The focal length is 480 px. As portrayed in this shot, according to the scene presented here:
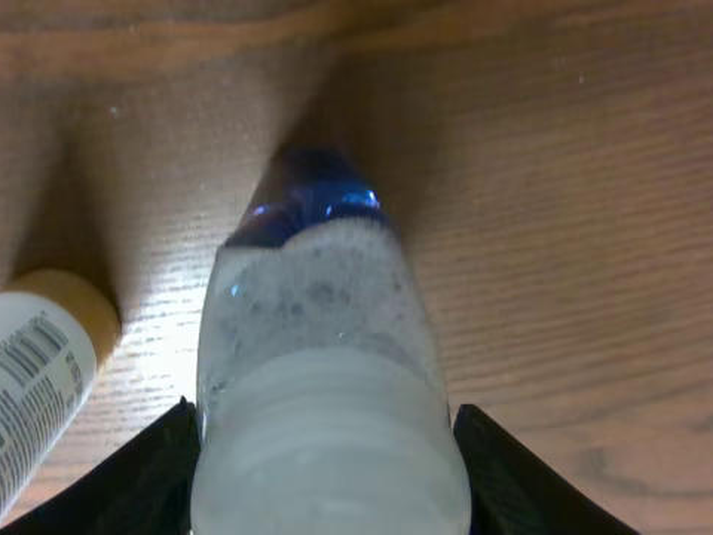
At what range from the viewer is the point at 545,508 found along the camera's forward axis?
0.061 m

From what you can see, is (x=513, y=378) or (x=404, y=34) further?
(x=513, y=378)

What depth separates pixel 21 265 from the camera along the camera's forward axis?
6.82 inches

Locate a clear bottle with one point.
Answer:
[317, 297]

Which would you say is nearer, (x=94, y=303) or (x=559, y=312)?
(x=94, y=303)

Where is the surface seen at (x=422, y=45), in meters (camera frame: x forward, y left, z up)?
(0.163, -0.022, 0.075)

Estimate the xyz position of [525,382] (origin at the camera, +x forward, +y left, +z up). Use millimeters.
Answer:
(214, -73, -50)

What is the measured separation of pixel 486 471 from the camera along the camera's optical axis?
7.6cm

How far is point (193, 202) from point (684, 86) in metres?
0.181

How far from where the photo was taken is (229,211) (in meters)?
0.175

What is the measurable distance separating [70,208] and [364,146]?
0.109m

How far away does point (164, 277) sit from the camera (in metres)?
0.181

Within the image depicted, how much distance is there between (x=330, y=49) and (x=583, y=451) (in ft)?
0.677

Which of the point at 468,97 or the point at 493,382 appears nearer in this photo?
the point at 468,97

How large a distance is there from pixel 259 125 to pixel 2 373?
108 mm

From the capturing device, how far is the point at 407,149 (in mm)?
175

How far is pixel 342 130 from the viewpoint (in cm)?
17.0

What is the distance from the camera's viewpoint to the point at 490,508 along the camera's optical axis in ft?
0.241
